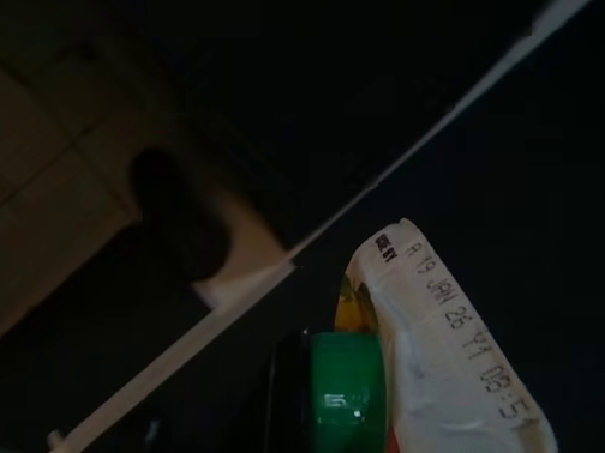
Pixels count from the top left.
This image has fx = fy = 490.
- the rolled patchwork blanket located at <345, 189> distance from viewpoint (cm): Rolled patchwork blanket not visible
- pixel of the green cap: <343, 410>
